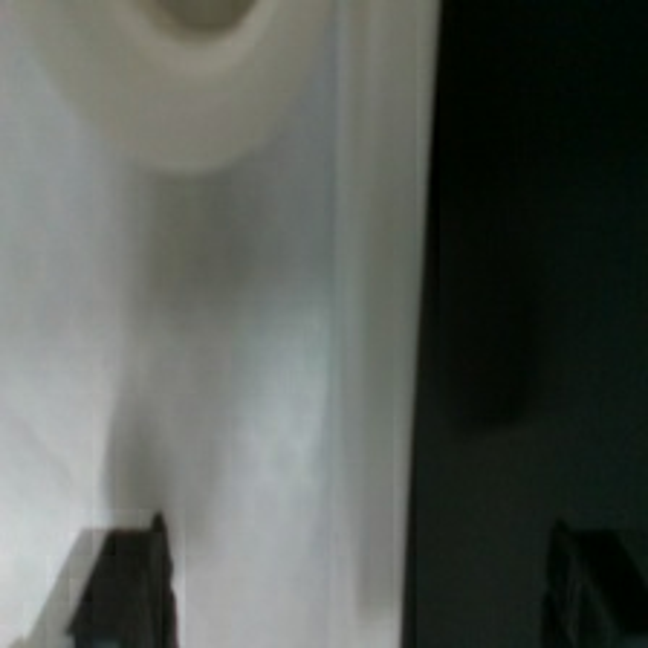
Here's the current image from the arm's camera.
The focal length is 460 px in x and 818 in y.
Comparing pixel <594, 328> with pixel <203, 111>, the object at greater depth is pixel <594, 328>.
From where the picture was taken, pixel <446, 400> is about 9.7 cm away.
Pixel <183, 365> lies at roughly 8.8 cm from the camera.
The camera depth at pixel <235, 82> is 7.6 cm.
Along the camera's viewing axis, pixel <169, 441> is 9.1 cm out.
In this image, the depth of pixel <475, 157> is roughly 8.6 cm.
